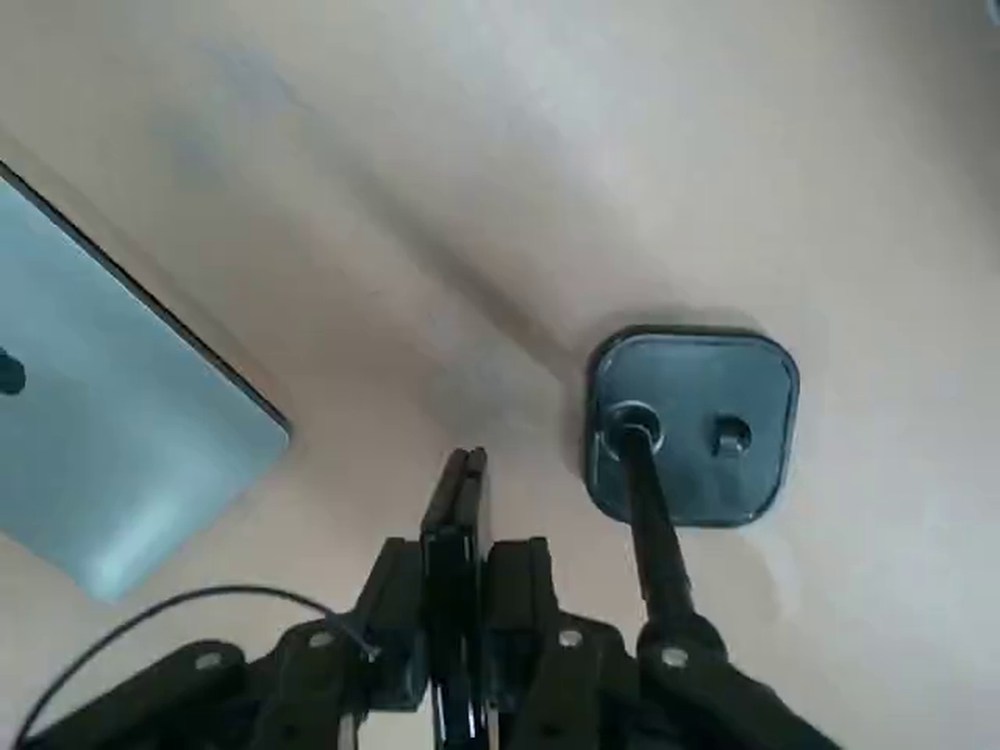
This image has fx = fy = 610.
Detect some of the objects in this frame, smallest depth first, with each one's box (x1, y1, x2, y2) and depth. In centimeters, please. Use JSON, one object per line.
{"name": "dark square stand base", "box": [584, 328, 798, 527], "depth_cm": 35.5}
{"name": "silver laptop", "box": [0, 162, 289, 600], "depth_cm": 38.4}

